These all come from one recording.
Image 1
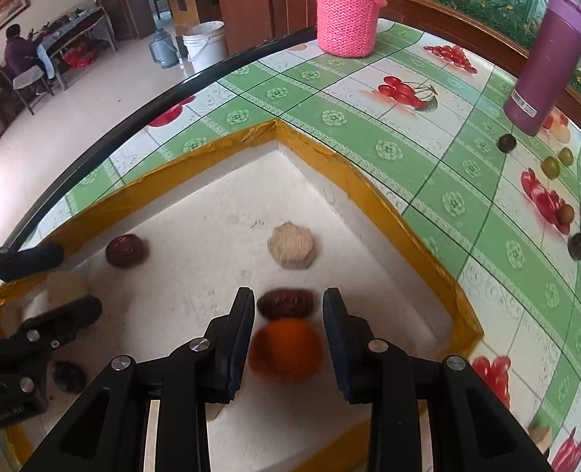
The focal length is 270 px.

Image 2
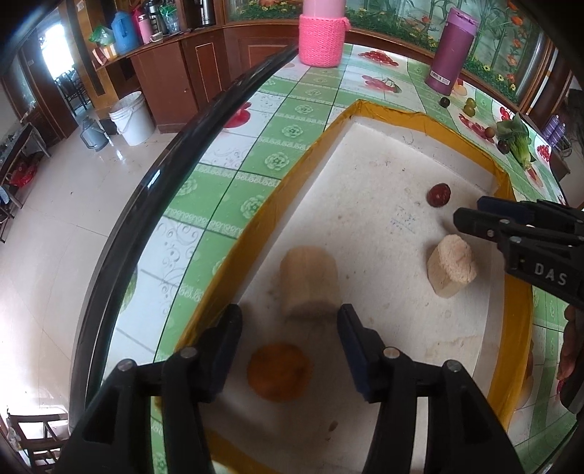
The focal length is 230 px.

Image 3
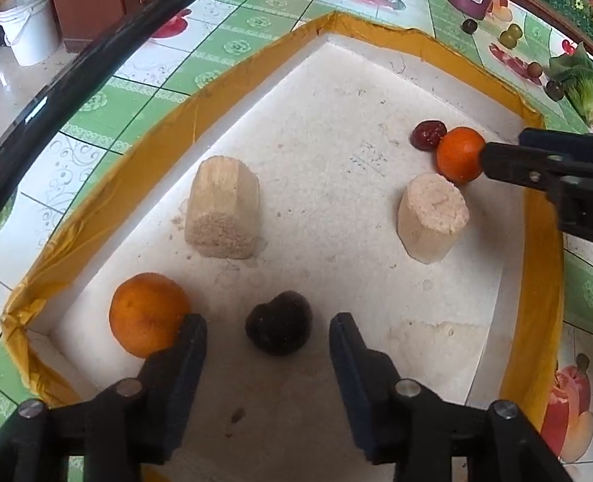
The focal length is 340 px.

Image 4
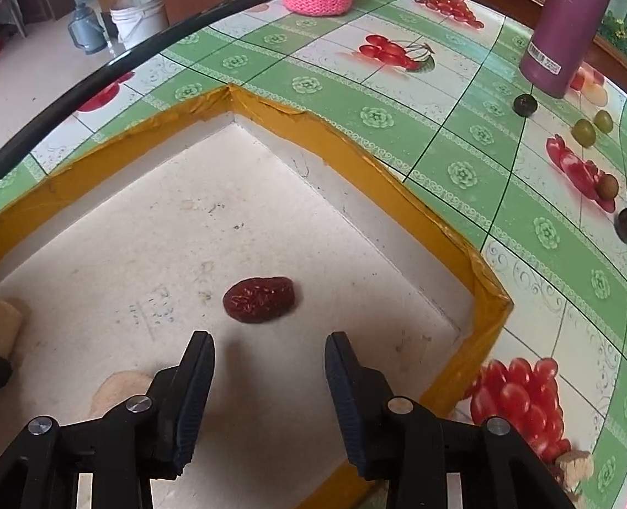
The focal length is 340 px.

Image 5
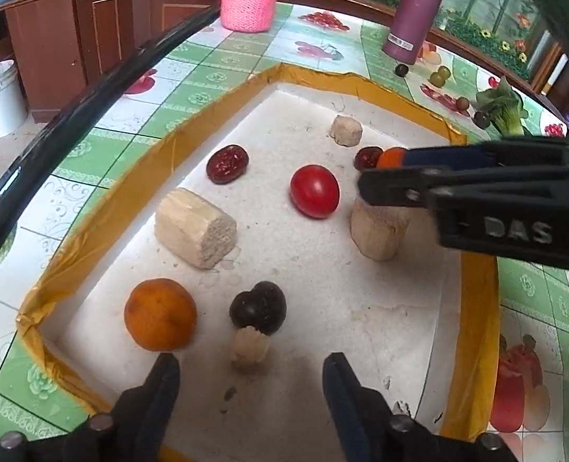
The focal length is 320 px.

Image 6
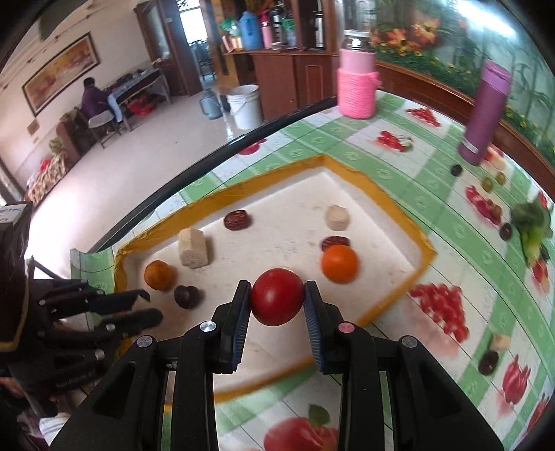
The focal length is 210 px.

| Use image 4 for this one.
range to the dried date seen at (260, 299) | 5 in |
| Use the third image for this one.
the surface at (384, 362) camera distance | 4 in |
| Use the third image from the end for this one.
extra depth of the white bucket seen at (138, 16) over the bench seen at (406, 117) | 38 in |
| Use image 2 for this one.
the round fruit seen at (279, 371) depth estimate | 4 in |
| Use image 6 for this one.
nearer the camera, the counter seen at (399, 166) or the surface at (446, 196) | The surface at (446, 196) |
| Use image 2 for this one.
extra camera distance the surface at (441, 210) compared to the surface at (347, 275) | 1 in |
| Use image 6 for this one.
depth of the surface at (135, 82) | 82 in |
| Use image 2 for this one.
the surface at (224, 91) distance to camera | 9 in |
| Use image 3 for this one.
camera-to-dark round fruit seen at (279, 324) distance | 5 in |
